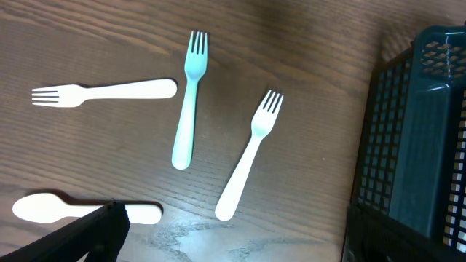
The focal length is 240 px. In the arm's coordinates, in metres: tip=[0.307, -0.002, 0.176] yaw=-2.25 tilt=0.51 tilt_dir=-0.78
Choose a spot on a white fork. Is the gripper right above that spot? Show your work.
White fork: pixel (250, 157)
Where the gripper would land: (225, 168)
Error right in the image ≈ 0.029 m
Error up in the image ≈ 0.013 m
Image right, in the arm's axes = (cos(yaw), sin(yaw)) = (cos(-2.25), sin(-2.25)) = (-0.628, -0.778)
Image up, in the arm's axes = (-sin(yaw), cos(yaw)) = (0.778, -0.628)
Move = error right · image right + error up · image up = 0.029 · (-0.628, -0.778) + 0.013 · (0.778, -0.628) = (-0.008, -0.031) m
Goal = tip + move = (0.307, -0.002) + (-0.008, -0.031) = (0.299, -0.033) m
Length of the move = √((-0.008)² + (-0.031)²) = 0.032 m
Lined up (within 0.02 m)? 0.032 ≥ 0.02, so no
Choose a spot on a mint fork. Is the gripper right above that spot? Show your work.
Mint fork: pixel (188, 102)
Where the gripper would land: (225, 168)
Error right in the image ≈ -0.043 m
Error up in the image ≈ 0.077 m
Image right, in the arm's axes = (cos(yaw), sin(yaw)) = (cos(-2.25), sin(-2.25)) = (-0.628, -0.778)
Image up, in the arm's axes = (-sin(yaw), cos(yaw)) = (0.778, -0.628)
Move = error right · image right + error up · image up = -0.043 · (-0.628, -0.778) + 0.077 · (0.778, -0.628) = (0.087, -0.015) m
Goal = tip + move = (0.307, -0.002) + (0.087, -0.015) = (0.394, -0.017) m
Length of the move = √(0.087² + (-0.015)²) = 0.088 m
Lined up (within 0.02 m)? 0.088 ≥ 0.02, so no
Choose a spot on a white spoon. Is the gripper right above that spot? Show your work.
White spoon: pixel (50, 207)
Where the gripper would land: (225, 168)
Error right in the image ≈ -0.198 m
Error up in the image ≈ -0.046 m
Image right, in the arm's axes = (cos(yaw), sin(yaw)) = (cos(-2.25), sin(-2.25)) = (-0.628, -0.778)
Image up, in the arm's axes = (-sin(yaw), cos(yaw)) = (0.778, -0.628)
Move = error right · image right + error up · image up = -0.198 · (-0.628, -0.778) + (-0.046) · (0.778, -0.628) = (0.089, 0.183) m
Goal = tip + move = (0.307, -0.002) + (0.089, 0.183) = (0.396, 0.181) m
Length of the move = √(0.089² + 0.183²) = 0.203 m
Lined up (within 0.02 m)? 0.203 ≥ 0.02, so no
